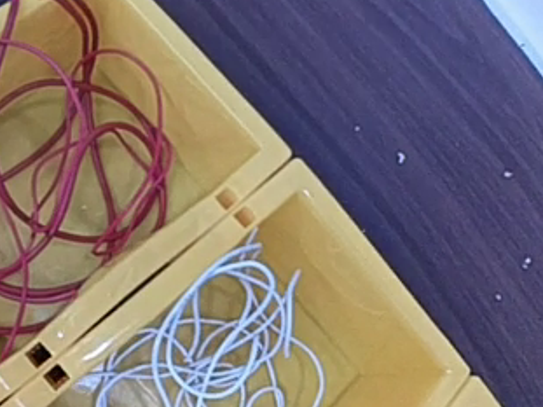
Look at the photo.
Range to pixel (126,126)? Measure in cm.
Around 27.8 cm.
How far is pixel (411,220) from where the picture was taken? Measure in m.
Approximately 0.340 m.
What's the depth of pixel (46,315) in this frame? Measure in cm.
Close to 25.1 cm.
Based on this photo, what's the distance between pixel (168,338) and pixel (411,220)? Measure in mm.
About 159 mm.
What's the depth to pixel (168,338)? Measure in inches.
I'd estimate 10.2 in.
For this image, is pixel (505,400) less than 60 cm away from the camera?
yes
